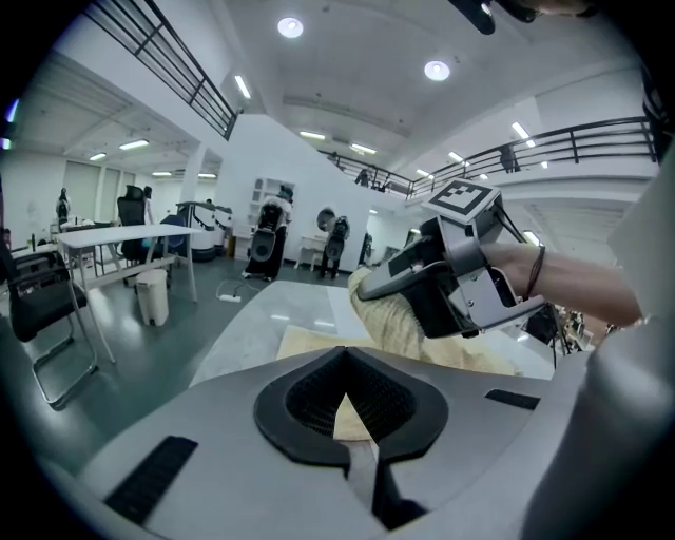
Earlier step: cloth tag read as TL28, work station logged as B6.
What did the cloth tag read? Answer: The cloth tag read TL28.
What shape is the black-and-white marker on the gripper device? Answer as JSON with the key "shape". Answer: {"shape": "square"}
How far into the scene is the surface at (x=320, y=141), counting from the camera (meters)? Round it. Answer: 6.7 metres.
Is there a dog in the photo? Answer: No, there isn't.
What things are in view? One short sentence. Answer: A hand-held gripper device, a beige cloth, tables, chairs, a bin, railings and ceiling lights are in view.
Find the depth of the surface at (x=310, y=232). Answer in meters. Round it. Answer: 3.8 metres.
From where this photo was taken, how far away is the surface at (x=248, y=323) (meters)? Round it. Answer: 0.3 metres.
